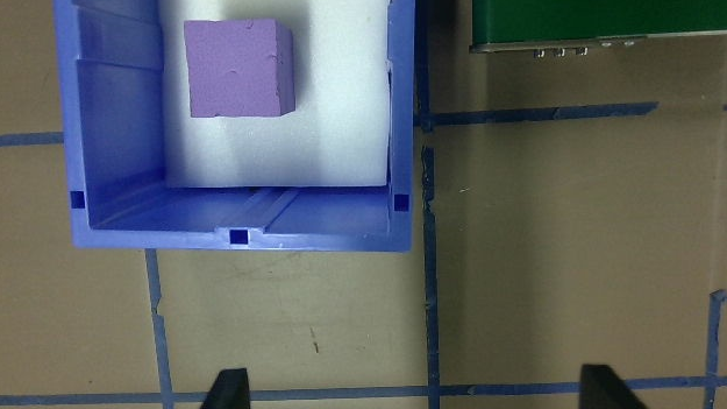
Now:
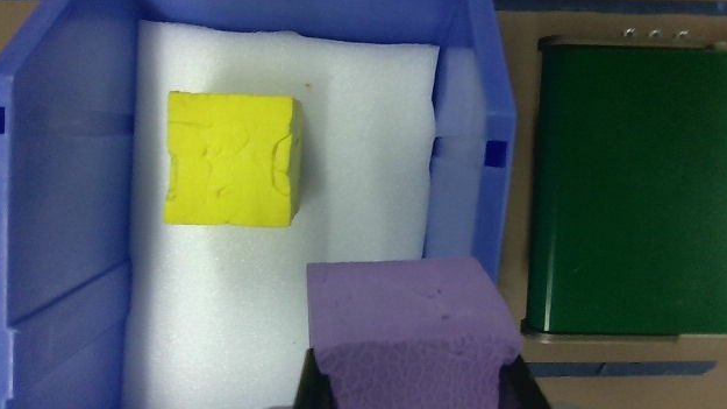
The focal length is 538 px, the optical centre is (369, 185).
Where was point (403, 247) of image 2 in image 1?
[373, 0]
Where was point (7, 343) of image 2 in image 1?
[73, 15]
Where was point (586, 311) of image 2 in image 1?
[517, 21]
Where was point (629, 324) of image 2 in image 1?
[554, 30]
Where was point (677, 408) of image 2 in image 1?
[624, 145]
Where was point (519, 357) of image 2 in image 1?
on the gripper
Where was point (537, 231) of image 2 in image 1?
out of view
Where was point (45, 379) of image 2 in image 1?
[102, 69]
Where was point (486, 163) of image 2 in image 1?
out of view
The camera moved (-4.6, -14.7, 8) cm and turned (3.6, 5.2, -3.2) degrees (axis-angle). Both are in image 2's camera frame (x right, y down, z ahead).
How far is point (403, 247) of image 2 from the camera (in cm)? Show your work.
Same point in image 1: (373, 0)
Lens distortion: small
With the camera's turn undone = (373, 0) rotated by (-3.6, -5.2, 3.2) degrees = (334, 36)
Parallax in y = 36 - 247 = -211 px
Pixels from centre = 36 - 185 = -149 px
Depth = (focal length * move down - pixels from centre * move ahead) / parallax = (538 * (-14.7) - (-149) * 8) / (-211) = (-7908.6 - (-1192)) / (-211) = -6716.6 / (-211) = 31.8 cm
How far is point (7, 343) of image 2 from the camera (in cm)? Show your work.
Same point in image 1: (73, 15)
Lens distortion: small
With the camera's turn undone = (73, 15) rotated by (-3.6, -5.2, 3.2) degrees = (22, 25)
Parallax in y = 25 - 343 = -318 px
Pixels from centre = 25 - 185 = -160 px
Depth = (focal length * move down - pixels from centre * move ahead) / parallax = (538 * (-14.7) - (-160) * 8) / (-318) = (-7908.6 - (-1280)) / (-318) = -6628.6 / (-318) = 20.8 cm
